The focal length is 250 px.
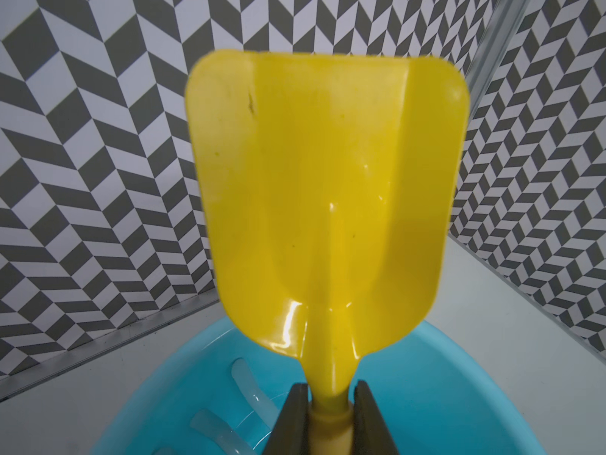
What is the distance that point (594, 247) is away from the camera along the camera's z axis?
0.39m

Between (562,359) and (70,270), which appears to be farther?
(562,359)

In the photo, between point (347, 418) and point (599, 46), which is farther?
point (599, 46)

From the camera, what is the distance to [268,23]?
0.805ft

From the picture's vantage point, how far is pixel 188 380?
0.451 feet

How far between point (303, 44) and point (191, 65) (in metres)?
0.12

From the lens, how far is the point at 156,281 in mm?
339

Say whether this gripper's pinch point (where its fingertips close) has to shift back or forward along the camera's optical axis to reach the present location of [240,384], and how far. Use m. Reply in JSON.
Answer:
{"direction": "forward", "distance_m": 0.068}

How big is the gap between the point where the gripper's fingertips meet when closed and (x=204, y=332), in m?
0.08

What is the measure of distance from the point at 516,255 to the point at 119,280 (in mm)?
664

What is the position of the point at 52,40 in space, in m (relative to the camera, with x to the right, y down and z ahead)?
(-0.166, -0.116, 0.179)

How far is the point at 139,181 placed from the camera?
0.26 m

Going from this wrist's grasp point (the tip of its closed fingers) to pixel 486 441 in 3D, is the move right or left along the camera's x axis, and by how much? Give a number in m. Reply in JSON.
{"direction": "right", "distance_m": 0.102}

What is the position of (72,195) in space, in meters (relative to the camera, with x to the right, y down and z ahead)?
(-0.206, -0.027, 0.234)

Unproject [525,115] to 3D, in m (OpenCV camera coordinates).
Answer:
(0.369, -0.175, 0.419)

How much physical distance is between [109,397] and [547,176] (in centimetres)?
68.4

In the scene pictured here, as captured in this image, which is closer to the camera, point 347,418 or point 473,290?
point 347,418

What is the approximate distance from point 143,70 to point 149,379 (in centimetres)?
21.5

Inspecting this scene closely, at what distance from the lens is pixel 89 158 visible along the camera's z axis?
226 millimetres

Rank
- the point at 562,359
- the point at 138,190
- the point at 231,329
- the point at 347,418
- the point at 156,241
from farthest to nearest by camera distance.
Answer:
the point at 562,359, the point at 156,241, the point at 138,190, the point at 231,329, the point at 347,418

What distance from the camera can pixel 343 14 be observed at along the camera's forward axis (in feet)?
0.92

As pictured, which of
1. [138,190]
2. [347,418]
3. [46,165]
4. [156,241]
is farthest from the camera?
[156,241]

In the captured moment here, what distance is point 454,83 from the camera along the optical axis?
0.209ft

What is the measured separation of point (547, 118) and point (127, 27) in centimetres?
55.2

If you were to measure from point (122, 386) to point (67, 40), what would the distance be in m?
0.31

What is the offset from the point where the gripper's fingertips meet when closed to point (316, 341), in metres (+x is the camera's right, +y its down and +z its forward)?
(0.002, -0.018, -0.010)

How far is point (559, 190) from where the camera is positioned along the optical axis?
1.333 feet
